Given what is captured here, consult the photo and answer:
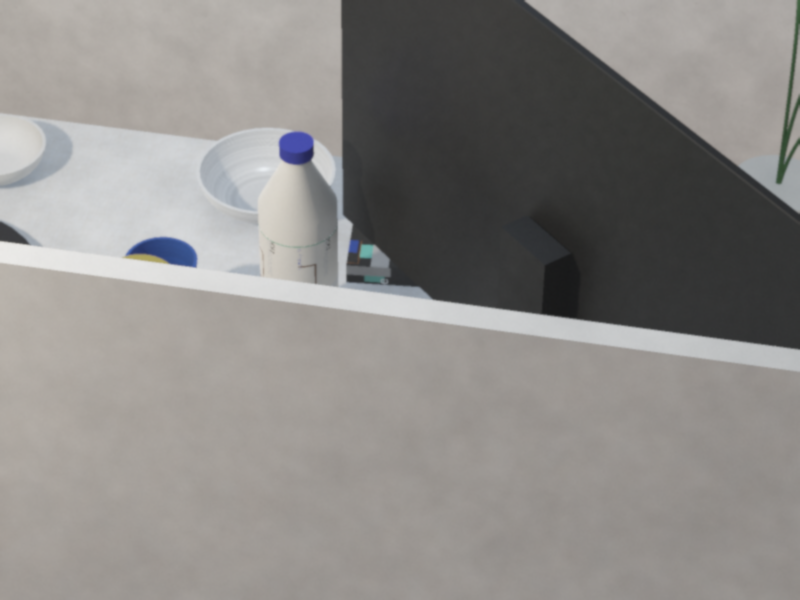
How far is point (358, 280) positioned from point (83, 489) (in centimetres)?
57.5

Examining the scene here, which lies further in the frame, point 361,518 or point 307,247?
point 307,247

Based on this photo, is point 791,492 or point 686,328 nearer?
point 791,492

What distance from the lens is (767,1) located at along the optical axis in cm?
254.2

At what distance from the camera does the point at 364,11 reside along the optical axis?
1.922 m

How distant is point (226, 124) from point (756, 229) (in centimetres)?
130.5

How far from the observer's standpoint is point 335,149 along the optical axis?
2.788 metres

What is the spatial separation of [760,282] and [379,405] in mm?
274

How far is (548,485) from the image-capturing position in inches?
61.87

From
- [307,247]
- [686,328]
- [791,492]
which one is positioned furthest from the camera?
[307,247]

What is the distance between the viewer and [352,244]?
2.196 m

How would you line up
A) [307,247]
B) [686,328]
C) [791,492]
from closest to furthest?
[791,492] < [686,328] < [307,247]

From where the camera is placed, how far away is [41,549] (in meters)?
1.714

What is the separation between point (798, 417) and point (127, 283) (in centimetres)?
43.7

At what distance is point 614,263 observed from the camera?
1746mm

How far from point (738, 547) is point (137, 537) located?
16.84 inches

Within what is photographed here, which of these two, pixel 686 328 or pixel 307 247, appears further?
pixel 307 247

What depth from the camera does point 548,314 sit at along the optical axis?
71.54 inches

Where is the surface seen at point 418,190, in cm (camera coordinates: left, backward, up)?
(-1.5, -196.1, 9.1)

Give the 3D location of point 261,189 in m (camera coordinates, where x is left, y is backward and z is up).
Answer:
(0.134, -2.286, 0.107)

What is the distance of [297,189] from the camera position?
2006mm

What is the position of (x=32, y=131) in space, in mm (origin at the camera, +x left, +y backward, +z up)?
(361, -2319, 166)

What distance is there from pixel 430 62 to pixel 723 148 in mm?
886
